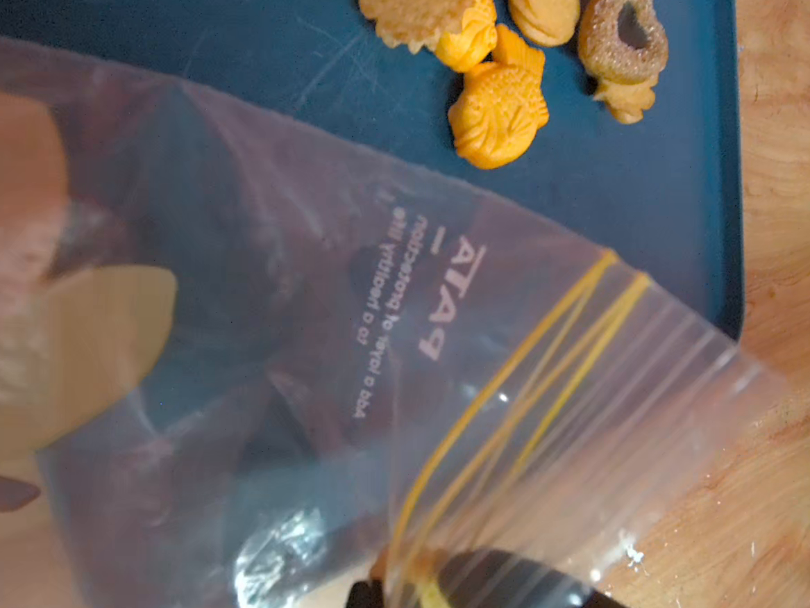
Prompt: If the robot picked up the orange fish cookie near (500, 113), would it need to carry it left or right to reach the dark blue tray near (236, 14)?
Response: left

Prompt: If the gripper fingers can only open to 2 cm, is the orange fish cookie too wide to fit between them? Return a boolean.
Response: true

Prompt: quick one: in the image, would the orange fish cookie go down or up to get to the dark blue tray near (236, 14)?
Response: up

